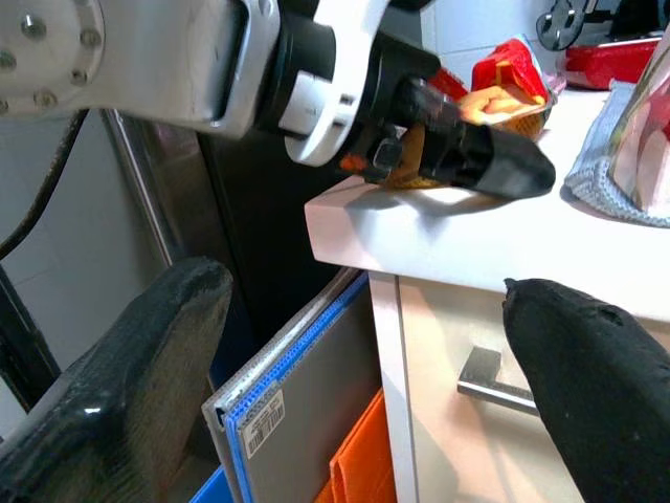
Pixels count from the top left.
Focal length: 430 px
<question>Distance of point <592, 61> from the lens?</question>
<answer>43.3 centimetres</answer>
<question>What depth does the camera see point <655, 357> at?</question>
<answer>6.4 centimetres</answer>
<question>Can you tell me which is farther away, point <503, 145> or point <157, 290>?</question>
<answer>Point <503, 145></answer>
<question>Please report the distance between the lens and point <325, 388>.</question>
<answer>28.8 centimetres</answer>
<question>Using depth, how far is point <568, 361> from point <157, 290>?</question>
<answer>7.5 centimetres</answer>
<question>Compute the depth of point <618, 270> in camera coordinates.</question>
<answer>16.8 centimetres</answer>
